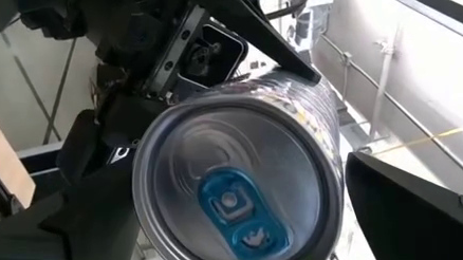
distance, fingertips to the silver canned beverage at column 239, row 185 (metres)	0.028
